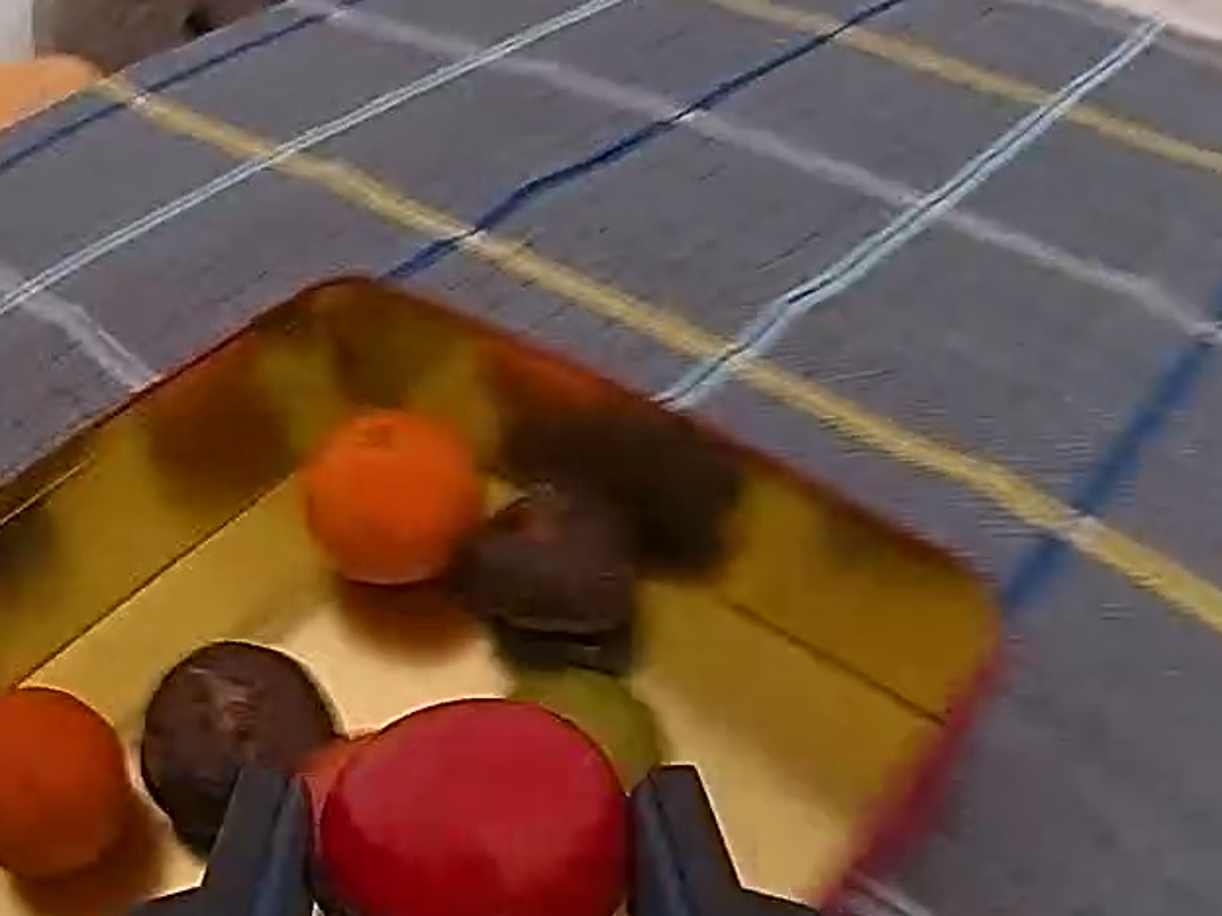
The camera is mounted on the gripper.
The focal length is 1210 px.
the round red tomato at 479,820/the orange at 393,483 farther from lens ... the orange
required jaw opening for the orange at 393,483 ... 3.9 centimeters
